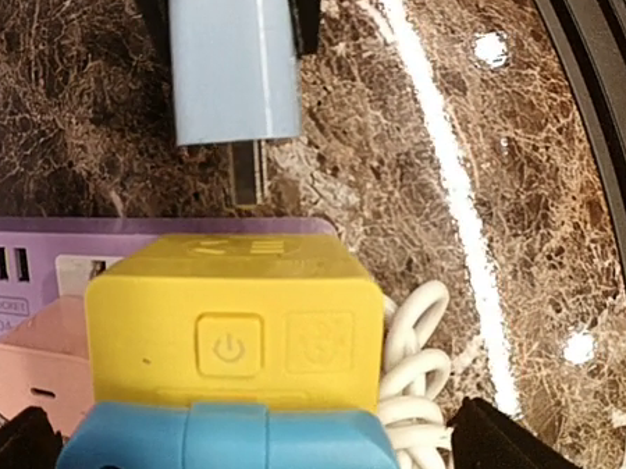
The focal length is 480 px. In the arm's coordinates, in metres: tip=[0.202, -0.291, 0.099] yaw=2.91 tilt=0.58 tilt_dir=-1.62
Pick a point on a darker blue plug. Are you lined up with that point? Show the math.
Darker blue plug: pixel (227, 461)
Where the gripper would land: (257, 437)
Error right in the picture ~ -0.003 m
Error up in the picture ~ 0.003 m
Picture right, in the arm's axes = (cos(yaw), sin(yaw)) = (cos(2.91), sin(2.91)) = (-0.973, 0.230)
Picture up, in the arm's axes = (-sin(yaw), cos(yaw)) = (-0.230, -0.973)
Move = error right * picture right + error up * picture up = -0.003 * (-0.973, 0.230) + 0.003 * (-0.230, -0.973) = (0.002, -0.004) m
New position = tip + move = (0.202, -0.291) + (0.002, -0.004) = (0.204, -0.295) m
Distance to move = sqrt(0.002**2 + (-0.004)**2) = 0.004 m
Lined up (within 0.02 m)? 0.004 < 0.02, so yes
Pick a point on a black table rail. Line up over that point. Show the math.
Black table rail: pixel (591, 127)
Where the gripper would land: (257, 437)
Error right in the picture ~ 0.143 m
Error up in the picture ~ 0.088 m
Picture right, in the arm's axes = (cos(yaw), sin(yaw)) = (cos(2.91), sin(2.91)) = (-0.973, 0.230)
Picture up, in the arm's axes = (-sin(yaw), cos(yaw)) = (-0.230, -0.973)
Move = error right * picture right + error up * picture up = 0.143 * (-0.973, 0.230) + 0.088 * (-0.230, -0.973) = (-0.159, -0.053) m
New position = tip + move = (0.202, -0.291) + (-0.159, -0.053) = (0.043, -0.344) m
Distance to move = sqrt((-0.159)**2 + (-0.053)**2) = 0.168 m
Lined up to begin with (within 0.02 m)? 0.168 >= 0.02, so no
